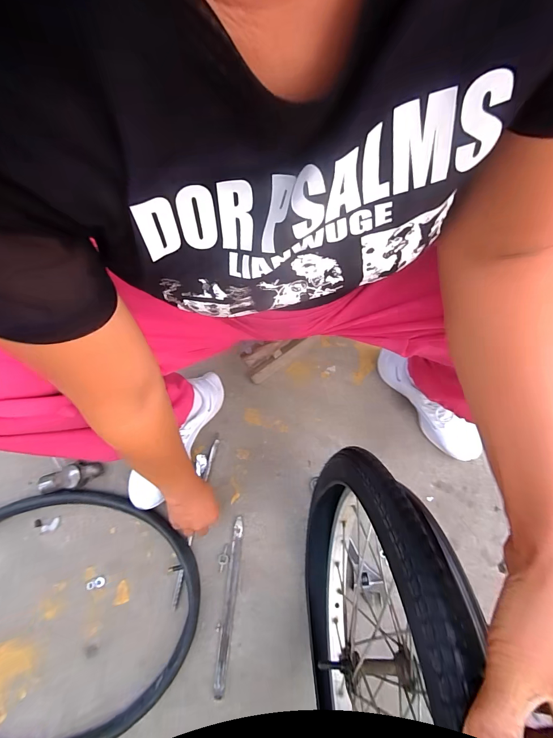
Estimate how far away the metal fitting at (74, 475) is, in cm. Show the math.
Opposite edges: (38, 481), (104, 471)
Physical span ≈ 12.6 cm
Span in pixels = √((104 − 38)² + (481 − 471)²) = 67 px
Focal length ≈ 330 px
Depth = focal length × physical span ÷ span in pixels = 330 × 12.6 ÷ 67 = 62.1 cm
